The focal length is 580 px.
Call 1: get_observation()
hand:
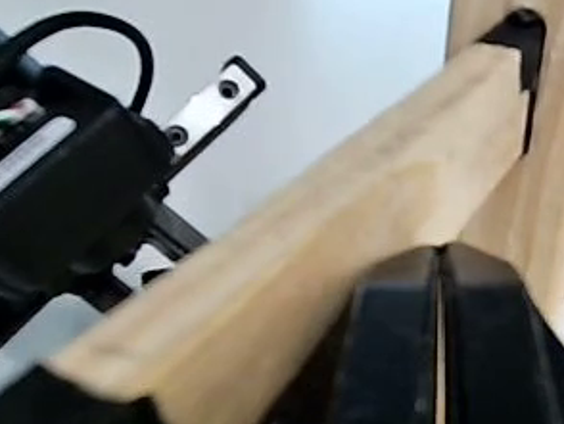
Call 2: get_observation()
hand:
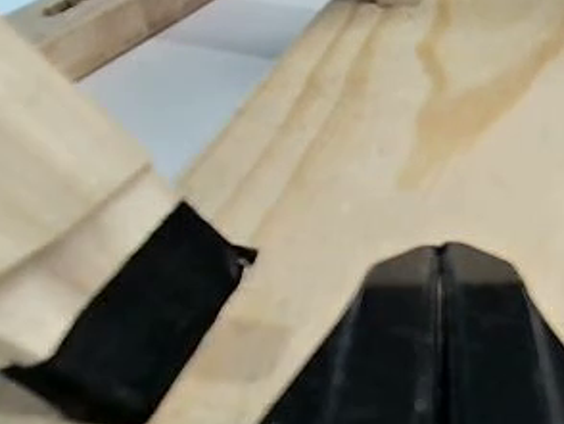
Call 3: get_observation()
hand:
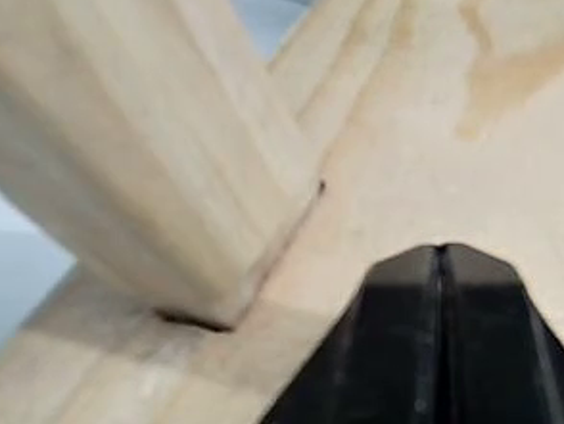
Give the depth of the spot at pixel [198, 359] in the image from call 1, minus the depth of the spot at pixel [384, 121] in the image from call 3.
-0.064 meters.

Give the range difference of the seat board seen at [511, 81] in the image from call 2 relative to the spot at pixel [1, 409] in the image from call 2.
~0.036 meters.

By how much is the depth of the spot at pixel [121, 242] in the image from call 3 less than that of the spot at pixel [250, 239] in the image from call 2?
0.039 meters.

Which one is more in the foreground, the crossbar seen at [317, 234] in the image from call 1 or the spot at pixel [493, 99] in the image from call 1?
The crossbar seen at [317, 234] in the image from call 1.

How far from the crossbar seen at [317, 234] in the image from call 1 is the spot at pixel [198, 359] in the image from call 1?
~0.022 meters.

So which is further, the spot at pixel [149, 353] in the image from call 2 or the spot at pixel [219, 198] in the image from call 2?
The spot at pixel [219, 198] in the image from call 2.

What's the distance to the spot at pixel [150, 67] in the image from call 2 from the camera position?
~0.246 meters.

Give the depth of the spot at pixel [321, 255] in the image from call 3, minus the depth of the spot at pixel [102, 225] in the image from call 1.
-0.071 meters.

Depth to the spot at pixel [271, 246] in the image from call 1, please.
~0.077 meters.

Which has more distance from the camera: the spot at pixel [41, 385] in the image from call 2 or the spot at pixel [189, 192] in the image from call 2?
The spot at pixel [189, 192] in the image from call 2.

